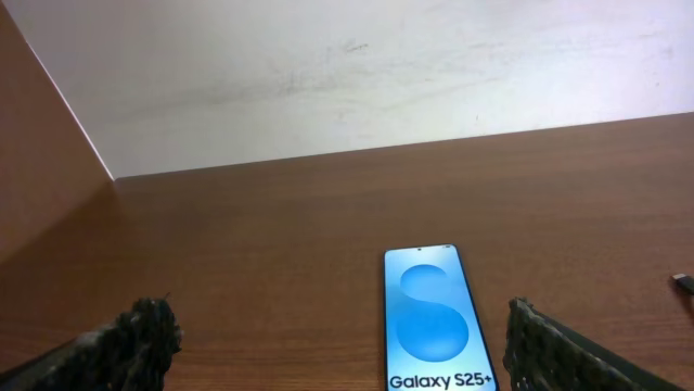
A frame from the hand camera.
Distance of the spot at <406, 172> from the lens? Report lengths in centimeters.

About 52.5 centimeters

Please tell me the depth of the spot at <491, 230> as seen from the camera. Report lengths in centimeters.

About 37.7 centimeters

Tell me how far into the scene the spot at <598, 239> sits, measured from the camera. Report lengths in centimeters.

About 33.9 centimeters

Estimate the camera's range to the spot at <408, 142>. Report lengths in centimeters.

About 61.4 centimeters

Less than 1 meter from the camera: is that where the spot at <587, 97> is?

Yes

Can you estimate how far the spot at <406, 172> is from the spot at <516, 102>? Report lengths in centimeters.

About 22.2 centimeters

